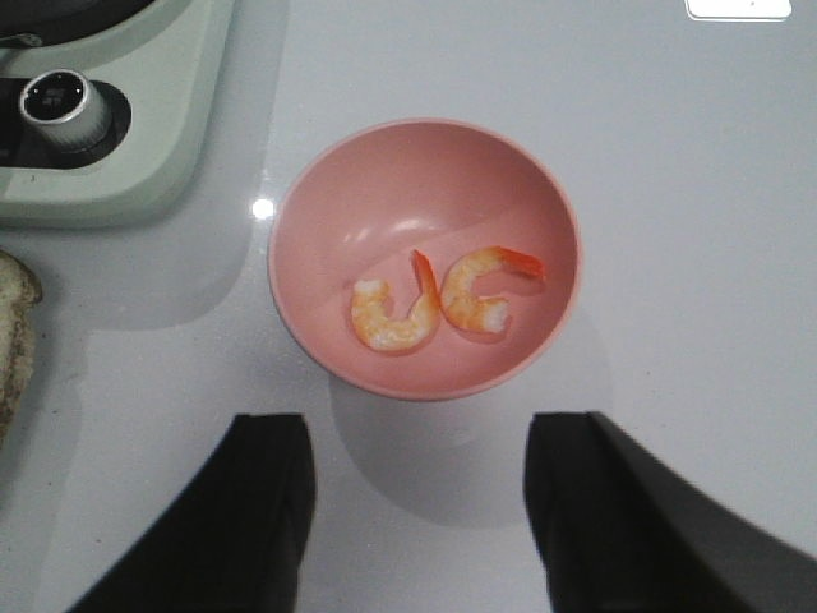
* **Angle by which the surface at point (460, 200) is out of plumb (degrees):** 33
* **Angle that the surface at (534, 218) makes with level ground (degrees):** 62
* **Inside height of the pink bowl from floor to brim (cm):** 5
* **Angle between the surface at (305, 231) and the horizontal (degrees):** 69
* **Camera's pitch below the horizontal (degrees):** 68
